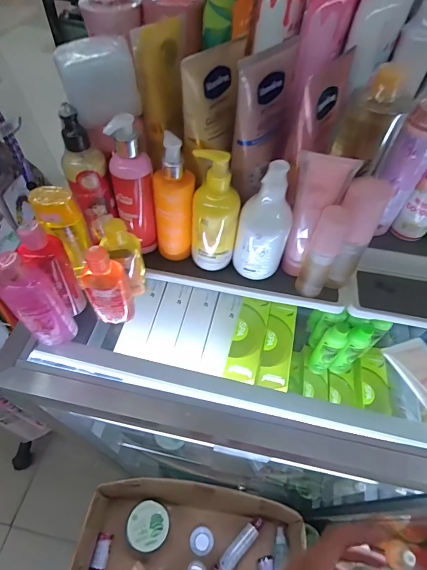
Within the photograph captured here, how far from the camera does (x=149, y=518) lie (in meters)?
0.80

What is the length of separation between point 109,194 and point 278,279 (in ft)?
0.81

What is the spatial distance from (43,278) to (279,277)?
11.48 inches

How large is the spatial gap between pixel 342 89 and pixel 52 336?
42.5cm

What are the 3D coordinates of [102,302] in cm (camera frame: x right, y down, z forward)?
(-12.7, 2.0, 38.9)

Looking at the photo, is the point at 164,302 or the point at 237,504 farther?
the point at 237,504

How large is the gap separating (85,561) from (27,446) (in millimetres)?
725

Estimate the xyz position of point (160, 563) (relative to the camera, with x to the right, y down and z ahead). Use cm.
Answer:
(-12.2, 64.0, 77.8)

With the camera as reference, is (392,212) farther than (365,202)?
Yes

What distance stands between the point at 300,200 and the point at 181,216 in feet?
0.47

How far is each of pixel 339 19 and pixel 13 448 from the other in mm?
1555

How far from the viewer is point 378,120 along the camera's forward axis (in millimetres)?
343

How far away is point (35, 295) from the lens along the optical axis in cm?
33.5

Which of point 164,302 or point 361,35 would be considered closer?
point 361,35

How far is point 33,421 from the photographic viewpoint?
95.4 cm

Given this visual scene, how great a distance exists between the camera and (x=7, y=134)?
0.60 metres

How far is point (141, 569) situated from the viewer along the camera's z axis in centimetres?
76.8

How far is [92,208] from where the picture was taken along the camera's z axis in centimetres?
41.9

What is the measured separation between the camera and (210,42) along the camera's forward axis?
0.36 meters

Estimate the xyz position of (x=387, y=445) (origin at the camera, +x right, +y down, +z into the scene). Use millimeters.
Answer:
(199, 184, 388)

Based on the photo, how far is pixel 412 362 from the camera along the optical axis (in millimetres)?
397

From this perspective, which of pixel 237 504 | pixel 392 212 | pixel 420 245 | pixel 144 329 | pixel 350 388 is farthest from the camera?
pixel 237 504

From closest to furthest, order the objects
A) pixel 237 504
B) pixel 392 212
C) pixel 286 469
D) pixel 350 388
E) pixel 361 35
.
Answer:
1. pixel 361 35
2. pixel 392 212
3. pixel 350 388
4. pixel 237 504
5. pixel 286 469
